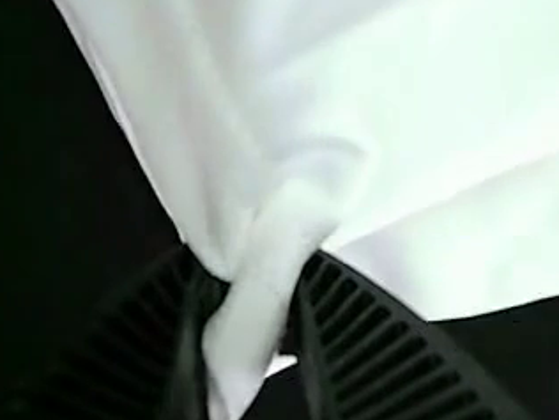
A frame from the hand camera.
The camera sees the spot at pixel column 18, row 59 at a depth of 16.4 cm.
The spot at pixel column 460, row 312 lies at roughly 19.1 cm from the camera.
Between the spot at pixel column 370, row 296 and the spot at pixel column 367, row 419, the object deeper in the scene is the spot at pixel column 370, row 296.
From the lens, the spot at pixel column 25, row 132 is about 17.1 cm away.
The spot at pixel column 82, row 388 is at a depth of 10.6 cm.
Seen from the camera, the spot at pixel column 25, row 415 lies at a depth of 10.1 cm.
